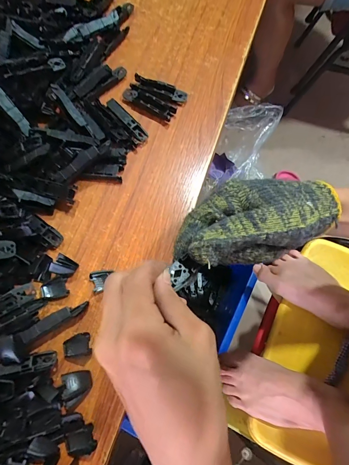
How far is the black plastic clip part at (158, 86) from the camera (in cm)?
32.2
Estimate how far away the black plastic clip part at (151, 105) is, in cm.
31.7
